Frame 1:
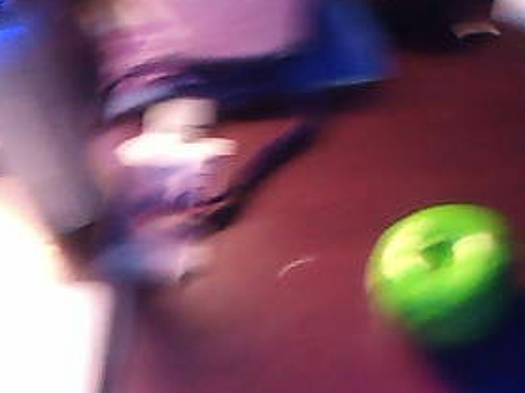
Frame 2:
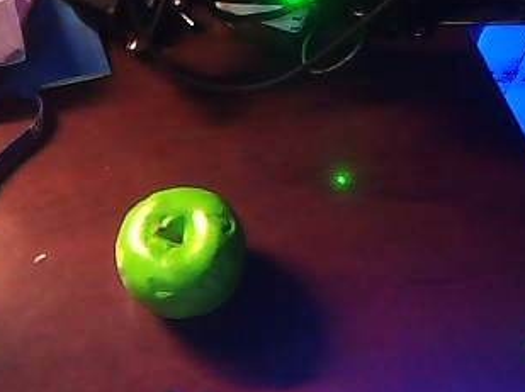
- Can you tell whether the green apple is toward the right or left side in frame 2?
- left
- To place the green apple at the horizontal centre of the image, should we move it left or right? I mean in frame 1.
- left
